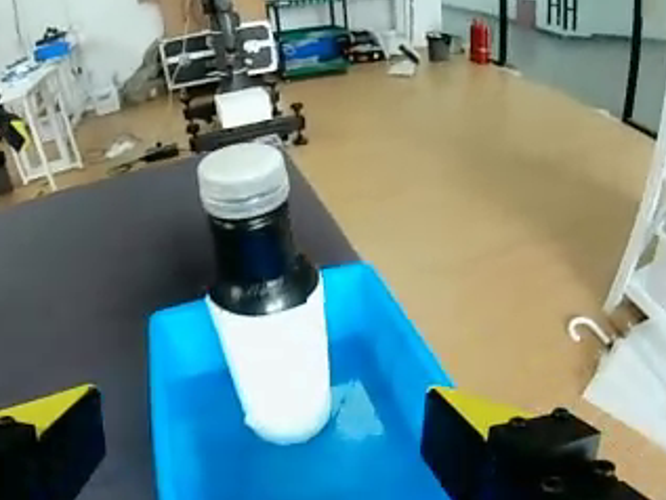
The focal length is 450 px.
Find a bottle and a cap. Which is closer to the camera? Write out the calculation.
Bottle: pixel (267, 295), depth ~ 22.4 cm
Cap: pixel (244, 177), depth ~ 19.6 cm
Comparison: 19.6 < 22.4
Closer: cap
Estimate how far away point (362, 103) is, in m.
3.042
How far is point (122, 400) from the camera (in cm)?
33.9
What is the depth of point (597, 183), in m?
1.878
